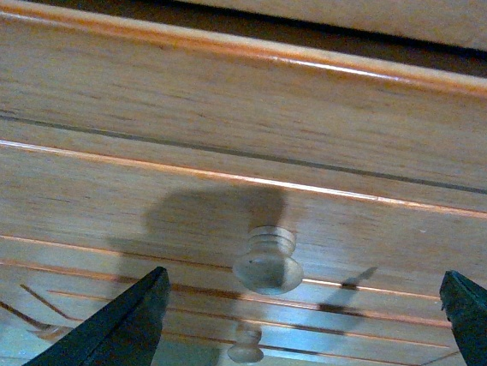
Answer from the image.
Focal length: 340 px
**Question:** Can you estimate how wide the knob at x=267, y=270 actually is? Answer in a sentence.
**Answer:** My estimate is 2.0 cm.

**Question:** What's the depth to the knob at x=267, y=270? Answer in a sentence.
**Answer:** Its depth is about 11.2 cm.

